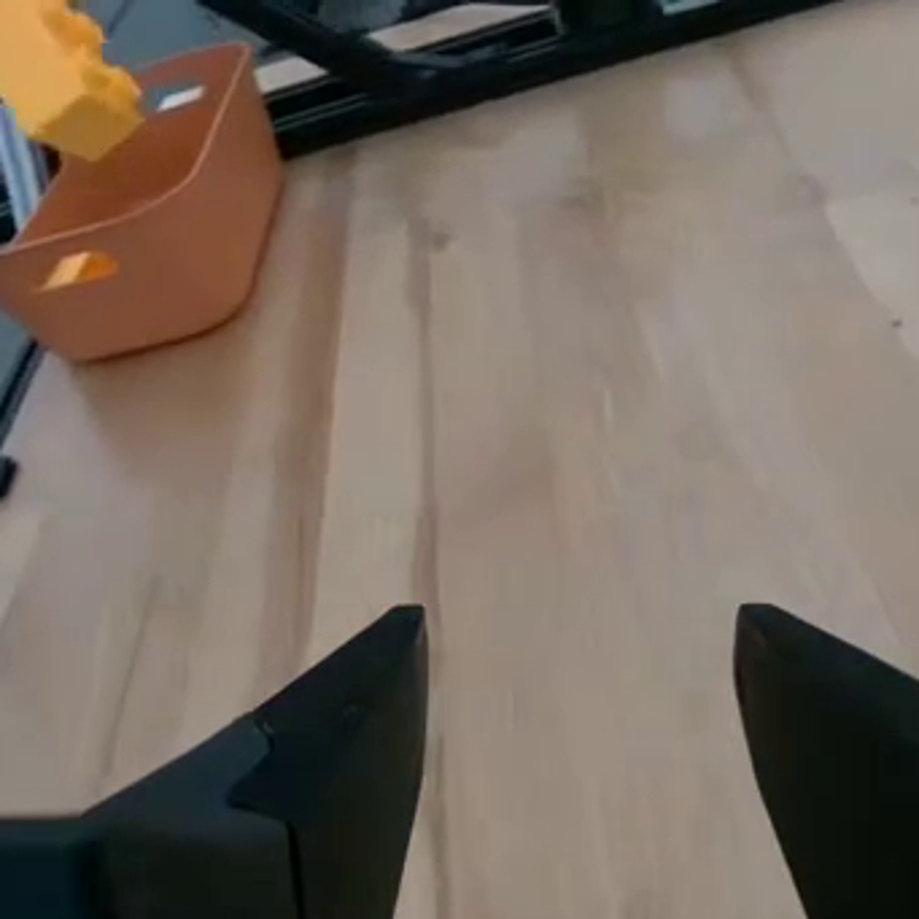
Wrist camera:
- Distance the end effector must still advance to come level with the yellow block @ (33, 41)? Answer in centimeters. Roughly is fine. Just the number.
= 14
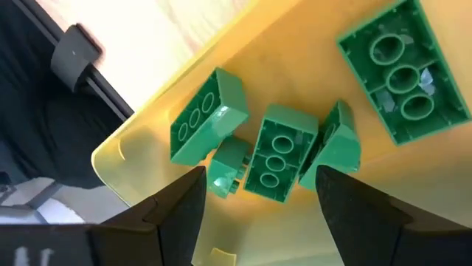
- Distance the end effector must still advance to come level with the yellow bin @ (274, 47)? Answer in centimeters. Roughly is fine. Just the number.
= 5
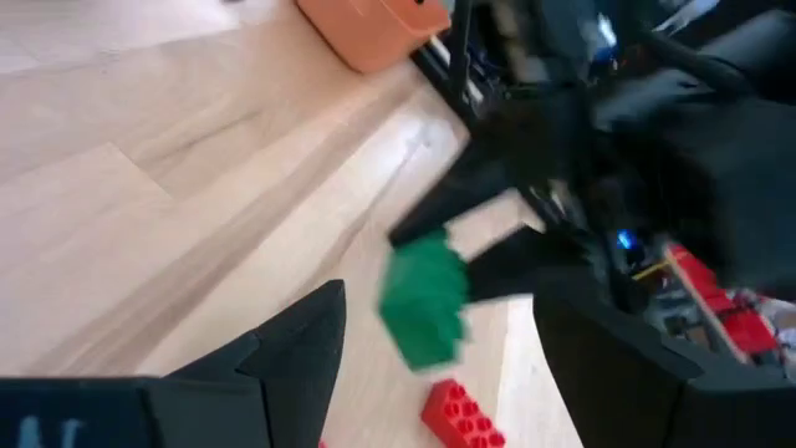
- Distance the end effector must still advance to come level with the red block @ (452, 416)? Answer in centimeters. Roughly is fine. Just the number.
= 11
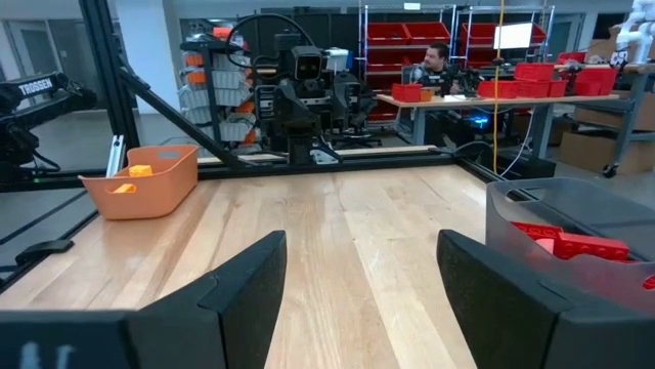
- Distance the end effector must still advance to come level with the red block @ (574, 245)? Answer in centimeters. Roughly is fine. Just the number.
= 23
